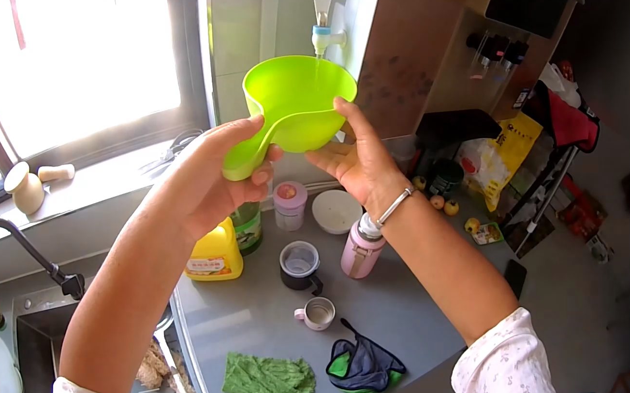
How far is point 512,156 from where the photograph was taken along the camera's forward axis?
2.458 feet

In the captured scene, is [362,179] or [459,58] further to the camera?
[459,58]

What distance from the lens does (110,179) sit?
59.6cm

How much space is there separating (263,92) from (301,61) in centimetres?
7.5

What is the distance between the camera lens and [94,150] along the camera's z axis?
0.669 meters

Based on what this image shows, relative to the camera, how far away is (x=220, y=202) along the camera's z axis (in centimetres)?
26.0

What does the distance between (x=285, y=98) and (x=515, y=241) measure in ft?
6.944

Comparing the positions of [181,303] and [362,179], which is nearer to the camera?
[362,179]

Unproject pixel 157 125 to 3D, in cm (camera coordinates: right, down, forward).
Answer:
(-41.1, -18.1, 68.4)

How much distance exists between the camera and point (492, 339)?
0.248m

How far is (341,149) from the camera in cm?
42.5

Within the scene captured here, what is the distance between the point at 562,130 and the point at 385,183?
636 mm

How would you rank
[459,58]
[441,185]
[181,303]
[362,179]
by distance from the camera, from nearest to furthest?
[362,179] < [459,58] < [181,303] < [441,185]

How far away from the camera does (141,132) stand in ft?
2.252

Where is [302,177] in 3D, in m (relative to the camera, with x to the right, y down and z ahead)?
(-0.035, -0.055, 0.867)

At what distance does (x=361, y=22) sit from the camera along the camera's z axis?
0.346 metres

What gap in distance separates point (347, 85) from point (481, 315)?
35.9 centimetres

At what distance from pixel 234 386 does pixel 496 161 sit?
93.1 centimetres

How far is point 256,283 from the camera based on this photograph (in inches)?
45.65

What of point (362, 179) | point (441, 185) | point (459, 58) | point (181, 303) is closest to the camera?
point (362, 179)

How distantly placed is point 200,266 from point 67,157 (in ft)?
1.800

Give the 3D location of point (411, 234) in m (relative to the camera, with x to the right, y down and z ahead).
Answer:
(0.106, 0.042, 0.316)
